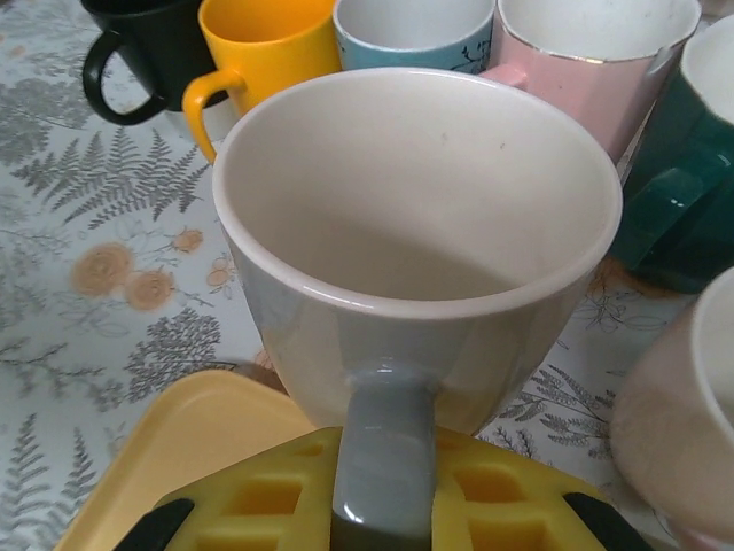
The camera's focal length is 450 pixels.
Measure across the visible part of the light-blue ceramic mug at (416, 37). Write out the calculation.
True size ≈ 7.3 cm
Edge pixels: (337, 37), (490, 37)
Size in pixels = 490 - 337 = 153 px
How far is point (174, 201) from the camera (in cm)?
30.9
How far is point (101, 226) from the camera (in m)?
0.303
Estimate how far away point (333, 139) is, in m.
0.113
